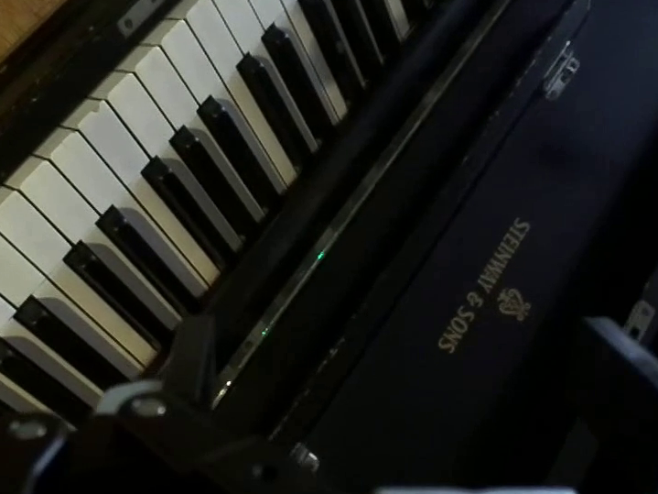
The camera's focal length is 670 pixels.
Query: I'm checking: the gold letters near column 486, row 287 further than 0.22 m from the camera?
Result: Yes
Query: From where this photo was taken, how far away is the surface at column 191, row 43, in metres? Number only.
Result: 0.400
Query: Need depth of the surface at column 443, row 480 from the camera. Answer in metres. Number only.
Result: 0.394
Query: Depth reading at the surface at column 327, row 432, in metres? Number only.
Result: 0.393
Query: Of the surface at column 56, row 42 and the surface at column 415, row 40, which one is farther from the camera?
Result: surface at column 415, row 40
